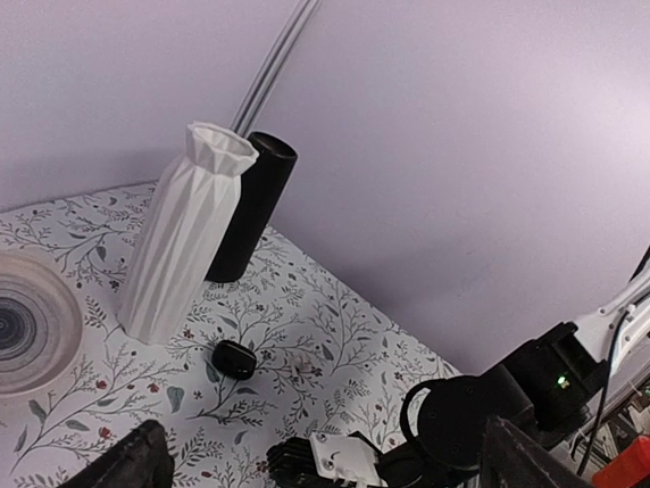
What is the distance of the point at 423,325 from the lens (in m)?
0.770

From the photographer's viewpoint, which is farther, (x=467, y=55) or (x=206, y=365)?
(x=467, y=55)

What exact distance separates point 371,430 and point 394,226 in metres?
0.402

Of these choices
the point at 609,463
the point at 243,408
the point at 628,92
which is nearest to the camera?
the point at 243,408

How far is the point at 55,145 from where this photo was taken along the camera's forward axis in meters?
0.432

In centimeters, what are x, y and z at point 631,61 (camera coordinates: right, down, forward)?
(55.7, -33.4, 50.0)

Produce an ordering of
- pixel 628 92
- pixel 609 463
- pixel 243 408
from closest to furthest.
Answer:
pixel 243 408
pixel 628 92
pixel 609 463

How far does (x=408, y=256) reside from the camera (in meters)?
0.751

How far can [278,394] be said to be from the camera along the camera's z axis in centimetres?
44.1

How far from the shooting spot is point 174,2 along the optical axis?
44.8cm

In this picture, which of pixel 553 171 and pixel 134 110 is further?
pixel 553 171

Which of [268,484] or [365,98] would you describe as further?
[365,98]

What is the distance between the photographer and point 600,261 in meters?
0.607

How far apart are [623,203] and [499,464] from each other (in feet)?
2.357

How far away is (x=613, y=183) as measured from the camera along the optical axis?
569 millimetres

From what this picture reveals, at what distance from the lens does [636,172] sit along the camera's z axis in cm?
54.6

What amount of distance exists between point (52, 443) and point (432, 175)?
69.4cm

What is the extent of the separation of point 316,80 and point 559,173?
19.75 inches

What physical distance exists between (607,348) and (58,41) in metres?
0.638

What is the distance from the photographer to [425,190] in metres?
0.710

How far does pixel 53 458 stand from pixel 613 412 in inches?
37.91

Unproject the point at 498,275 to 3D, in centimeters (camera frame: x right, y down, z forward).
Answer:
(33.2, 6.0, 69.2)

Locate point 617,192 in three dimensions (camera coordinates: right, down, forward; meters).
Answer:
(0.537, -0.096, 0.569)
